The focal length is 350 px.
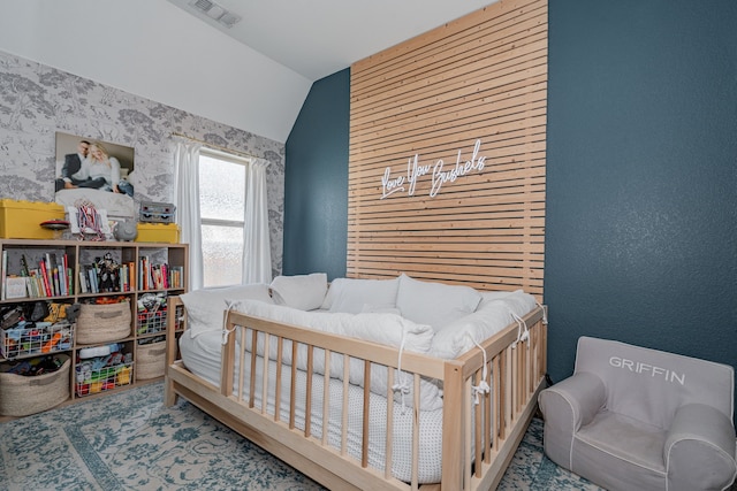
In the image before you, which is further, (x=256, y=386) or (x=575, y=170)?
(x=575, y=170)

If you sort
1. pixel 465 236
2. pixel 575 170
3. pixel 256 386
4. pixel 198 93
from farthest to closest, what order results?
1. pixel 198 93
2. pixel 465 236
3. pixel 575 170
4. pixel 256 386

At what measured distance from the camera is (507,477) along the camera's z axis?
1.73 meters

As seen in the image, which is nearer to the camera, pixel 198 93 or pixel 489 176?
pixel 489 176

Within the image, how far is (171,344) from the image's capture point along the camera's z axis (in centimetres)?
247

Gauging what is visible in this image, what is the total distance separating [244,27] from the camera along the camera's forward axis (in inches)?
122

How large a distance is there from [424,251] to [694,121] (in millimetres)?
1952

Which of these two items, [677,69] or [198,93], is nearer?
[677,69]

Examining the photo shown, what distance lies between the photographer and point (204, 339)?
222 cm

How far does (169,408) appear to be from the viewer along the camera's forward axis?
95.3 inches

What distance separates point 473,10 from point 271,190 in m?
2.83

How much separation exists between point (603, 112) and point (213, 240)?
3718mm

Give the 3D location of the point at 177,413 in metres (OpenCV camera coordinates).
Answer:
(-1.29, 1.13, 2.36)

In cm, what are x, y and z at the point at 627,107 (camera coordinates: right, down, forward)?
(167, -89, 225)

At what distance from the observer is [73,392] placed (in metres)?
2.51

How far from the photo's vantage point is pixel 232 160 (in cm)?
400

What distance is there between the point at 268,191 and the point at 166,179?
3.83 ft

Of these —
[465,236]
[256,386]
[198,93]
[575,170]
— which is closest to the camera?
[256,386]

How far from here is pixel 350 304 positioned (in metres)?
3.00

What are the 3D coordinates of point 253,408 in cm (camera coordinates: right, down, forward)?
(-58, 83, 178)

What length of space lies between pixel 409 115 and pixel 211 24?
6.36 ft

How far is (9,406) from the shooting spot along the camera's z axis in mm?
2260

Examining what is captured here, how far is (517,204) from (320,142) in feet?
7.88
